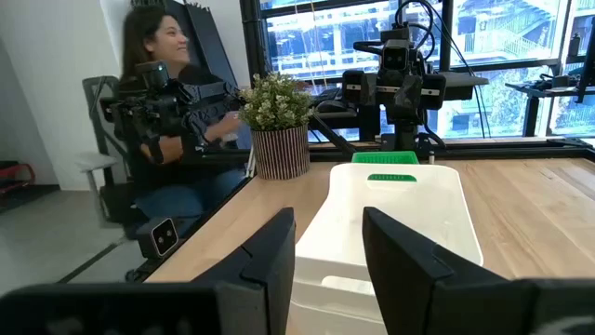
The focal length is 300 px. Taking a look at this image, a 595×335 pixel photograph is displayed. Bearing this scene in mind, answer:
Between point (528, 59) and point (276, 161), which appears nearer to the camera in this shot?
point (276, 161)

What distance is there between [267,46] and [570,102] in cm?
317.2

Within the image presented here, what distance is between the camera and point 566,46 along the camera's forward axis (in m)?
2.738

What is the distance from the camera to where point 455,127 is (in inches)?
108.83

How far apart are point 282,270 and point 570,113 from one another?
143.16 inches

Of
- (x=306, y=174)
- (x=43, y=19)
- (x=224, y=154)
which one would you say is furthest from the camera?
(x=43, y=19)

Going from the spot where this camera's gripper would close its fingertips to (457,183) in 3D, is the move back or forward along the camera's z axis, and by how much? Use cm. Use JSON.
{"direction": "forward", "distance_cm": 20.1}

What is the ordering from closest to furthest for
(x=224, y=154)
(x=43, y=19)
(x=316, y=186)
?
1. (x=316, y=186)
2. (x=224, y=154)
3. (x=43, y=19)

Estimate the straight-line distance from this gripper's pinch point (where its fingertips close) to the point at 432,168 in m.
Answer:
0.273

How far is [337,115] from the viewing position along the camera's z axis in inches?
42.74

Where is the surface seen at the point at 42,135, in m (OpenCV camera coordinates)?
(-2.514, -0.322, 2.875)

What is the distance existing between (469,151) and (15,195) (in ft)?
14.184

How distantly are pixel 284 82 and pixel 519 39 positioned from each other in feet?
10.376

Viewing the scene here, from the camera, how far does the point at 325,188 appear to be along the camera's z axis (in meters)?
0.619

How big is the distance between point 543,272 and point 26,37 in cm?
360.9

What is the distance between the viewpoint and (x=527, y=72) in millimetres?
2870

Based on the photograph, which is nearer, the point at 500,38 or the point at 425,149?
the point at 425,149

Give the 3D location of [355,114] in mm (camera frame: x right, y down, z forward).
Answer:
(189, -189, 1057)

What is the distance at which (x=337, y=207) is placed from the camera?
366 millimetres

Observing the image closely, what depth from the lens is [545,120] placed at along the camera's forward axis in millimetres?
2792

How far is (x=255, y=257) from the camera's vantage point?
0.068 m

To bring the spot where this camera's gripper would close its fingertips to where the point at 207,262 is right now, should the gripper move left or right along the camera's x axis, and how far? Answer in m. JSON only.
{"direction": "left", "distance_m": 0.142}

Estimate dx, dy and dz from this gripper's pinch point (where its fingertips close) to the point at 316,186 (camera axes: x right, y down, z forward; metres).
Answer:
(0.020, 0.019, 0.526)

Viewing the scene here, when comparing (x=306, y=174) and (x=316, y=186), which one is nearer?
(x=316, y=186)

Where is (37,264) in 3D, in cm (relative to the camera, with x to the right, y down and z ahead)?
(-173.8, 63.1, 195.4)

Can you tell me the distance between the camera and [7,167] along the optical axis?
10.081 feet

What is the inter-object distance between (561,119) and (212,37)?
3.380 metres
